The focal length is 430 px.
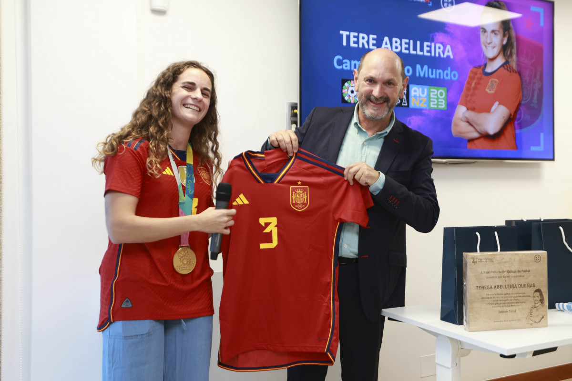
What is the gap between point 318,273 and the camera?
1677mm

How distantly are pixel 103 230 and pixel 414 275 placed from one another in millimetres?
2070

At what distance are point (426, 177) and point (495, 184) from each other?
1.77m

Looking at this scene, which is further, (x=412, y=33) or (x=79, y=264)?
(x=412, y=33)

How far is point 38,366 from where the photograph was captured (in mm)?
2102

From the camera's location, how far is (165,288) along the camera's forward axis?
54.2 inches

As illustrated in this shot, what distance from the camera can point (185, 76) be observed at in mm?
1535

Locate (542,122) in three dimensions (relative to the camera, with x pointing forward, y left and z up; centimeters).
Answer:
(326, -196, 52)

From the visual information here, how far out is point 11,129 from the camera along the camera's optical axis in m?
2.05

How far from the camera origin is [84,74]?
2.17 metres

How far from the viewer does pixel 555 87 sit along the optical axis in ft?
11.3

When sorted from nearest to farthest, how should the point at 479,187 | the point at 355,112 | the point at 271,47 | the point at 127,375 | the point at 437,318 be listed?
the point at 127,375, the point at 437,318, the point at 355,112, the point at 271,47, the point at 479,187

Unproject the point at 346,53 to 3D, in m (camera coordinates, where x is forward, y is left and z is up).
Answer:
(2.64, -0.37, 0.85)

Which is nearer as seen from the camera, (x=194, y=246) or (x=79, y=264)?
(x=194, y=246)

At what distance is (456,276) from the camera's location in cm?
149

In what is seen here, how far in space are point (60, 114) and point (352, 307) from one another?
1.68m

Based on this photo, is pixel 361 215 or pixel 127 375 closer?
pixel 127 375

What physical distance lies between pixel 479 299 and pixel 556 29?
3.01 m

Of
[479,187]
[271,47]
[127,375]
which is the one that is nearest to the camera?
[127,375]

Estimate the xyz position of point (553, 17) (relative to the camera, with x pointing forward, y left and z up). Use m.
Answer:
(3.30, -2.06, 1.34)

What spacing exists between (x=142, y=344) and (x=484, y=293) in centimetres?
113

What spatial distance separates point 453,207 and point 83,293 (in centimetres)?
249

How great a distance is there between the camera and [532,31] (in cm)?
321
